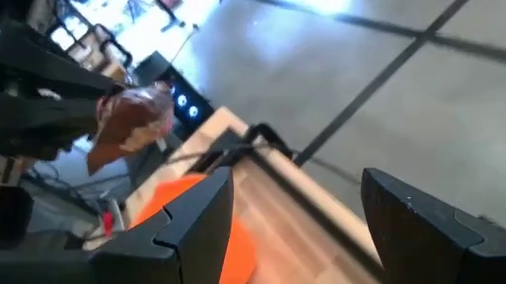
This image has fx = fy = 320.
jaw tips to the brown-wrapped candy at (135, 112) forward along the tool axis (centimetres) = 6
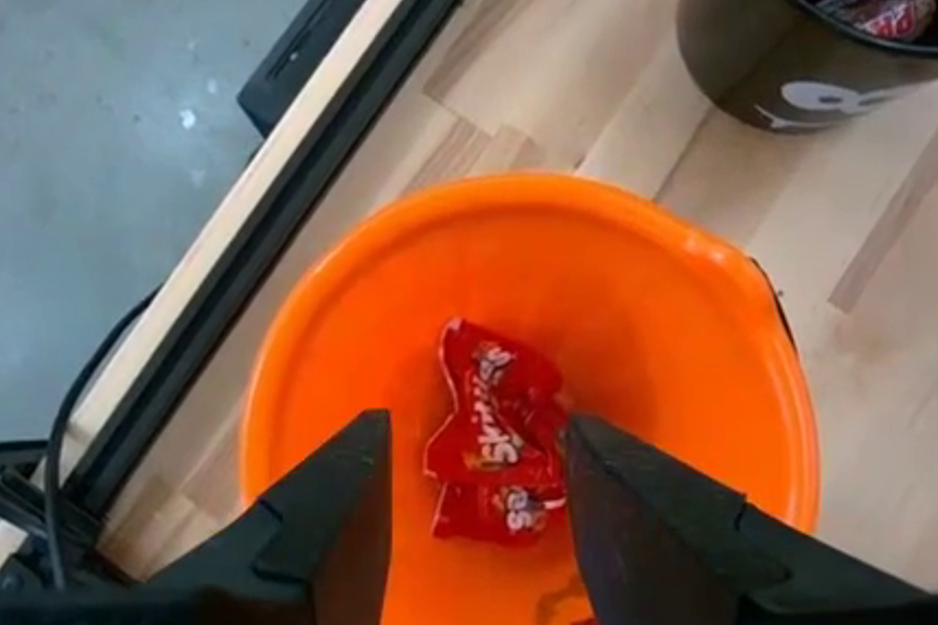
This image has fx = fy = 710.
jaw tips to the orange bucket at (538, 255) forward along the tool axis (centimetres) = 14
